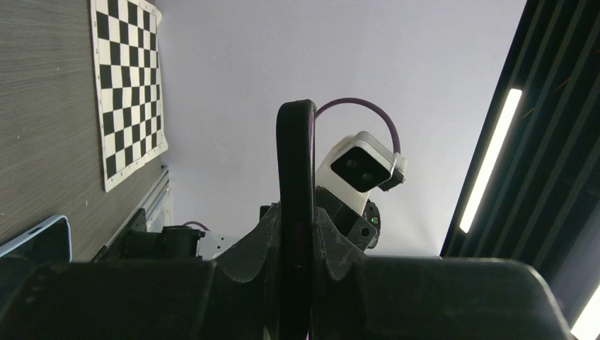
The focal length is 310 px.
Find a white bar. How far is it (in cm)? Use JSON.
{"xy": [509, 109], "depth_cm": 225.2}
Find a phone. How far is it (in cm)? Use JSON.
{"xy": [40, 246], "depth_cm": 34.7}
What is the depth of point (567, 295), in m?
1.78
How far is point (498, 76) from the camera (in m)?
0.86
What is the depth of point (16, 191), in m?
0.32
